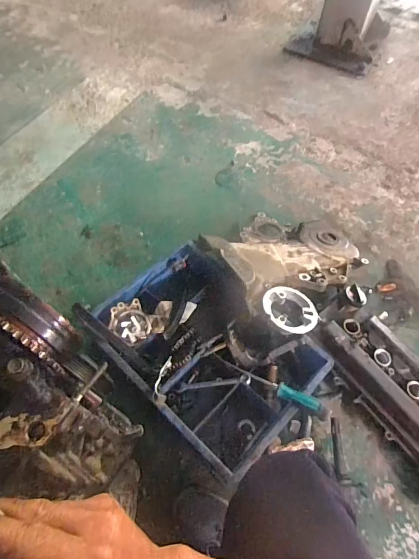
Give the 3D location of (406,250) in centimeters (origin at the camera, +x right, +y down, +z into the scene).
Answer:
(55.3, -8.1, 106.9)

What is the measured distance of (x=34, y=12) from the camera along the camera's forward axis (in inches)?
60.50

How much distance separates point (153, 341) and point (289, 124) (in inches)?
35.64

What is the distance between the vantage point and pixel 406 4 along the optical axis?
1.86 m

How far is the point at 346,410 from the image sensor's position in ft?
2.75

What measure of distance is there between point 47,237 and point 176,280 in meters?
0.39

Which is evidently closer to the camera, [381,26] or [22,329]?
[22,329]

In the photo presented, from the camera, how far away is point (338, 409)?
830mm

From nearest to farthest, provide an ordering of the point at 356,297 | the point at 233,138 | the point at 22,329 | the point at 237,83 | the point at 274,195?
1. the point at 22,329
2. the point at 356,297
3. the point at 274,195
4. the point at 233,138
5. the point at 237,83

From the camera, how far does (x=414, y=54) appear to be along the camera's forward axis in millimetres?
1592

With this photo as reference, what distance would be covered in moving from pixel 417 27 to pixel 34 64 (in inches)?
65.55

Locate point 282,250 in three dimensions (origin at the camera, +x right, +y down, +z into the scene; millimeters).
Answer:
(181, -71, 941)

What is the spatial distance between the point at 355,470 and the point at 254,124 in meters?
1.04

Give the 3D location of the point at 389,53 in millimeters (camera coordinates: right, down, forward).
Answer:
(776, -974, 1650)

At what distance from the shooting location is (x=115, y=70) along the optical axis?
1362 mm

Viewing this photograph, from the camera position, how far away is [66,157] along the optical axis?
1.15 metres

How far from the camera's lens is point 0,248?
3.158ft

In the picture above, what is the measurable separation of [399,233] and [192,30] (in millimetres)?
1150

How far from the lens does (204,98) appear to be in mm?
1373

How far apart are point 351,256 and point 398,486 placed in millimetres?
507

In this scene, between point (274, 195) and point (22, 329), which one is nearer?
point (22, 329)

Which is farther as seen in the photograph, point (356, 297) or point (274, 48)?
point (274, 48)

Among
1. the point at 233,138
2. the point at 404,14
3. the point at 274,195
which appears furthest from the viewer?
the point at 404,14
